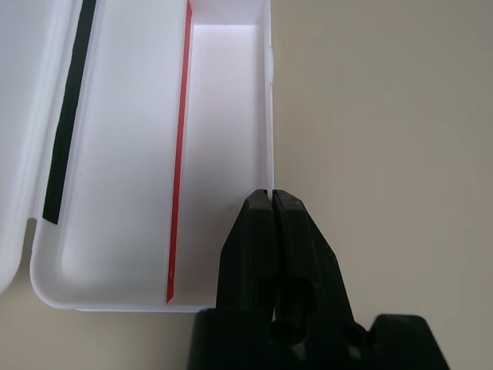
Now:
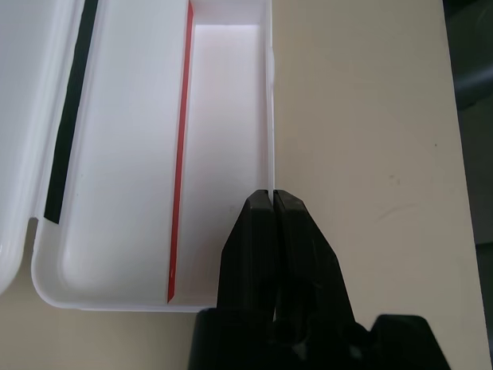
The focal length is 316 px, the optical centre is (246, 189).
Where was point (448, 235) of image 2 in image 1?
out of view
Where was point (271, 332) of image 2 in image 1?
on the gripper
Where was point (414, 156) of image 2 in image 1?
out of view
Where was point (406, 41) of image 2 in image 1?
out of view
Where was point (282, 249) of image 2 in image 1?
on the gripper
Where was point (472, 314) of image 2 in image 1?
out of view
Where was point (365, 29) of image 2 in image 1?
out of view
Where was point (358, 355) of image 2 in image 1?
on the gripper
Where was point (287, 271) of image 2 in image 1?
on the gripper
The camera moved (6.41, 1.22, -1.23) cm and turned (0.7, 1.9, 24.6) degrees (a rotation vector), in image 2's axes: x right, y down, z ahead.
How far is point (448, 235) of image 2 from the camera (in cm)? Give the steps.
Match in image 1: out of view, so can't triangulate
Depth ≈ 12.4 cm
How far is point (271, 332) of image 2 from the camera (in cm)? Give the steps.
Match in image 1: it moves with the camera, so can't triangulate
Depth ≈ 6.0 cm
